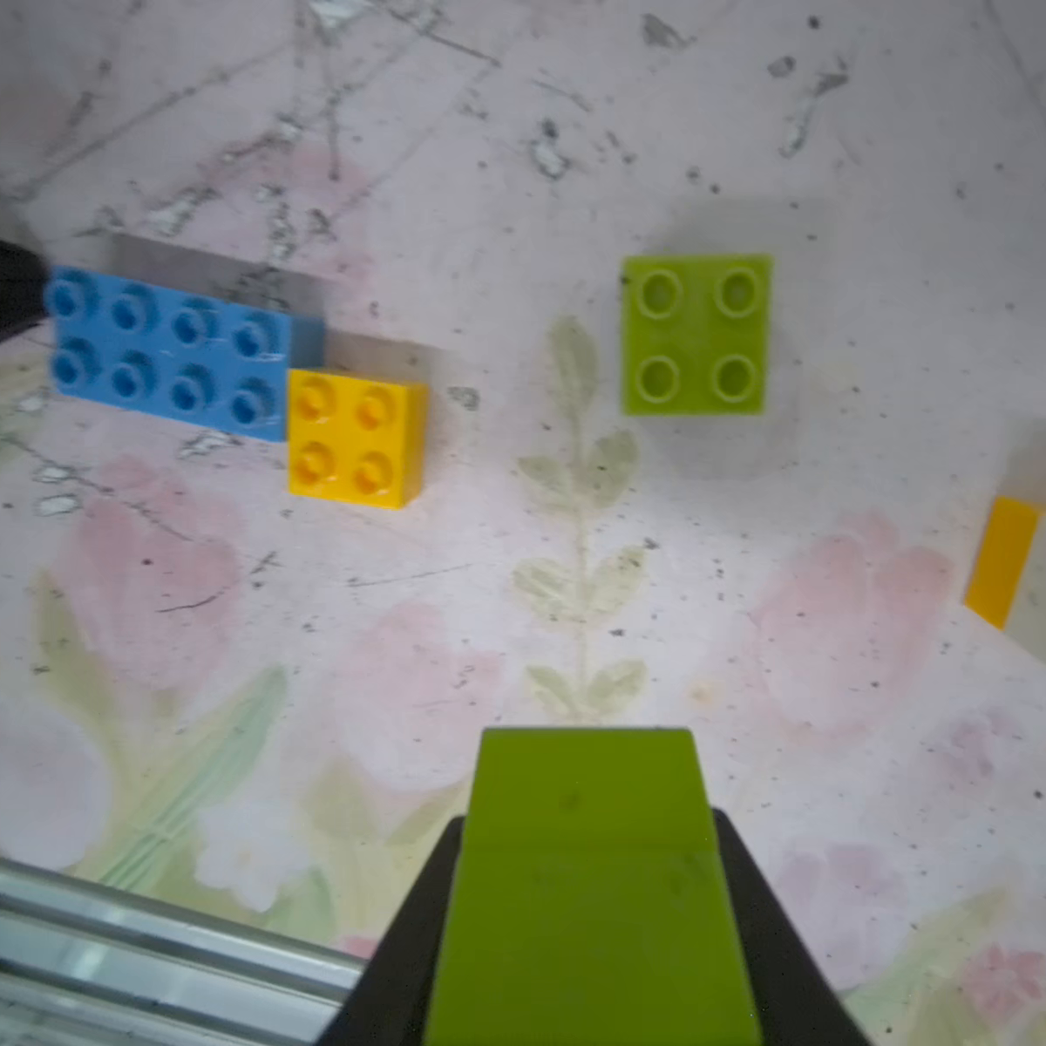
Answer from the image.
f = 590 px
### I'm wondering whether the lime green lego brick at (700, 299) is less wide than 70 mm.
yep

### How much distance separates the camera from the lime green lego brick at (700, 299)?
122 mm

